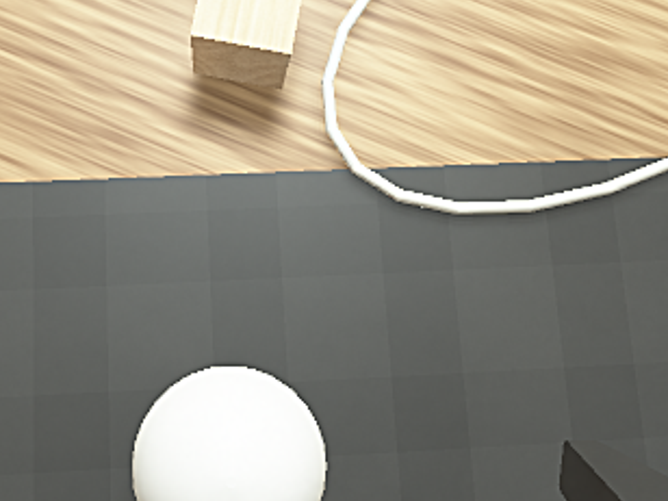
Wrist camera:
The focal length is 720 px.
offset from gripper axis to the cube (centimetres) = 0 right; 8 up
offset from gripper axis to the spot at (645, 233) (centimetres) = 12 right; 2 up
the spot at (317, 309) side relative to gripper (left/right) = right
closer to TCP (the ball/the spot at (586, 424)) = ball
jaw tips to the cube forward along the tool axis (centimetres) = 9
